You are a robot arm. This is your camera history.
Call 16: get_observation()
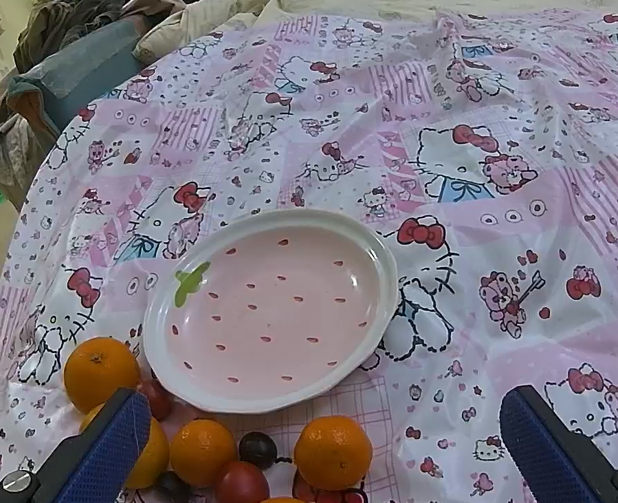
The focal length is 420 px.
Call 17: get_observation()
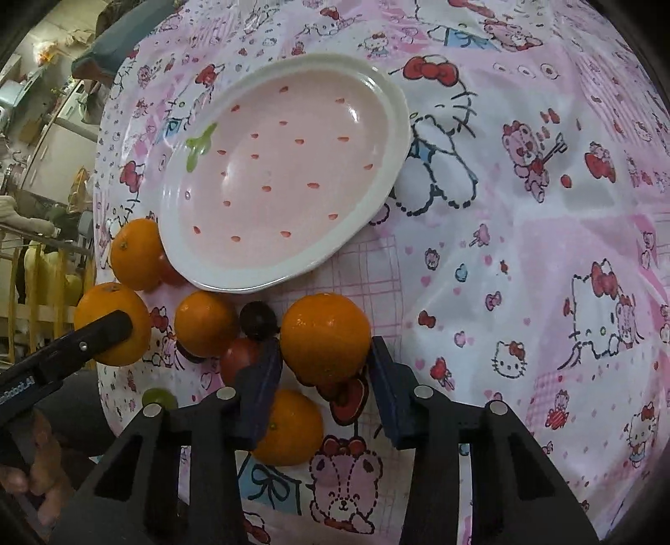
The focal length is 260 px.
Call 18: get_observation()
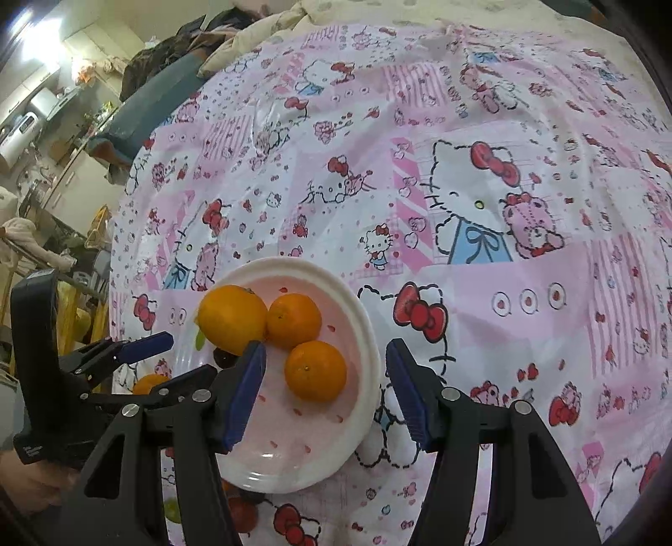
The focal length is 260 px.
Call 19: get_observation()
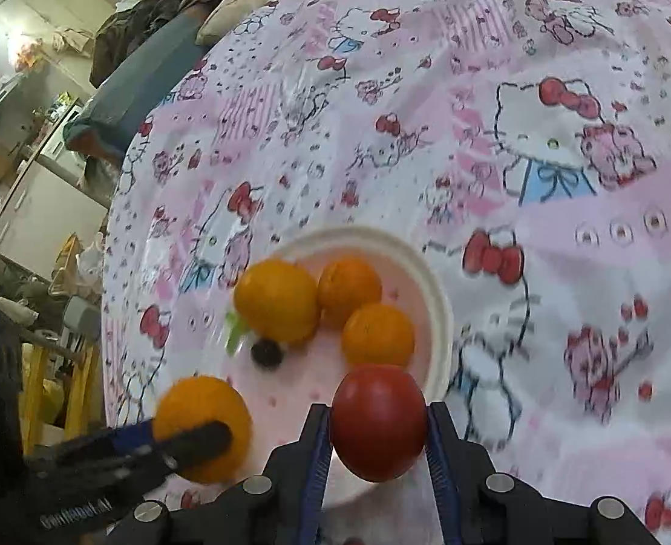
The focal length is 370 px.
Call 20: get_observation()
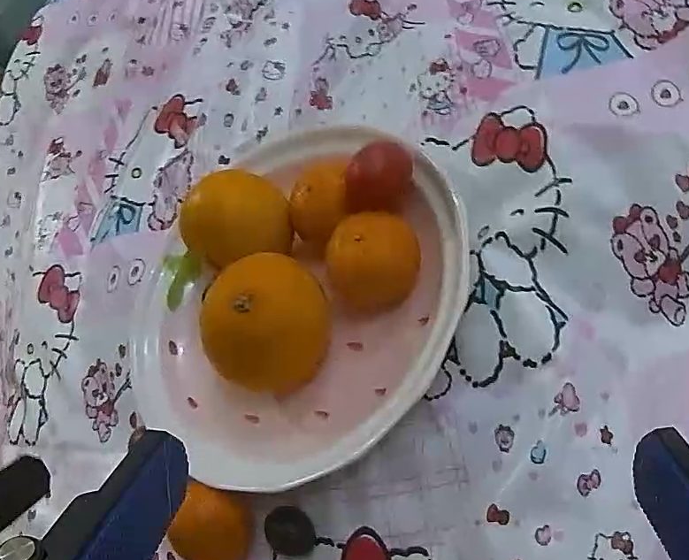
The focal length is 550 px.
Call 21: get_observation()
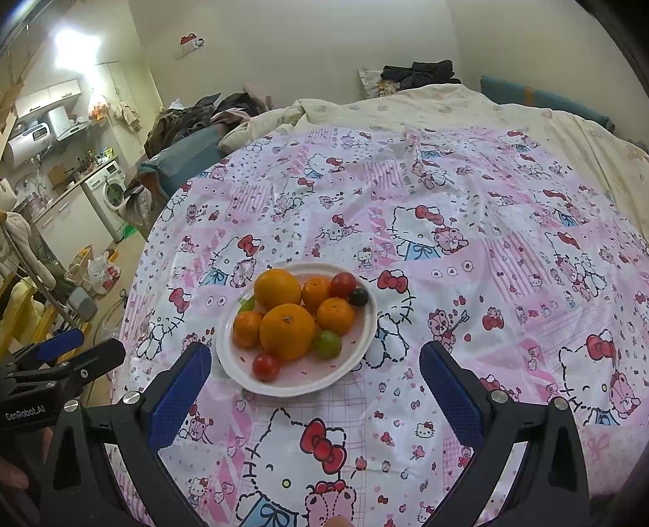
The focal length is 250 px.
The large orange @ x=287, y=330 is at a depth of 25.3 centimeters.
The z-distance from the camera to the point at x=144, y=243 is 182.0 centimeters.
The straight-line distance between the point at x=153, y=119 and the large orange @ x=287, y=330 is 353.1 centimeters.
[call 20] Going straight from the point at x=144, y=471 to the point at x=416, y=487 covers 14.2 centimeters.
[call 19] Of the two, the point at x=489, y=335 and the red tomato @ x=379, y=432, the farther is the point at x=489, y=335.
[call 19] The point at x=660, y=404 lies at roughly 12.4 centimeters from the camera.
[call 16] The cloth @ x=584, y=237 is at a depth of 28.5 centimeters.
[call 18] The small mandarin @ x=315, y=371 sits 16.4 centimeters from the camera.
